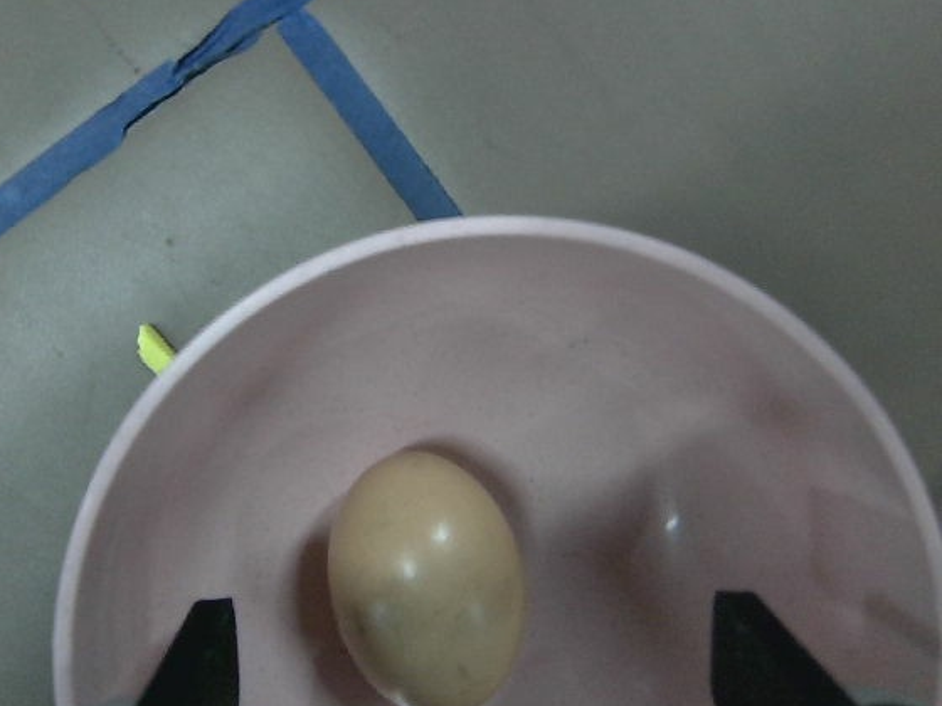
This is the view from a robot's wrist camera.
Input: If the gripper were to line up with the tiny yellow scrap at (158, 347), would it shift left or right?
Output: Left.
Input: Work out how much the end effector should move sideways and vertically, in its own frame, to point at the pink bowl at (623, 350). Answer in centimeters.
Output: 3.2 centimeters right, 5.4 centimeters up.
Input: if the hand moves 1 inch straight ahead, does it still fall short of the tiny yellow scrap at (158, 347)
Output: Yep.
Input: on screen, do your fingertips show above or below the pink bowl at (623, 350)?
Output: Below.
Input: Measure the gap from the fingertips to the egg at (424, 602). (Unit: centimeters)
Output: About 0.9 centimeters.
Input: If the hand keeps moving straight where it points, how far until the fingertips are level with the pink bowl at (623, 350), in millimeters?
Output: About 9 millimeters.
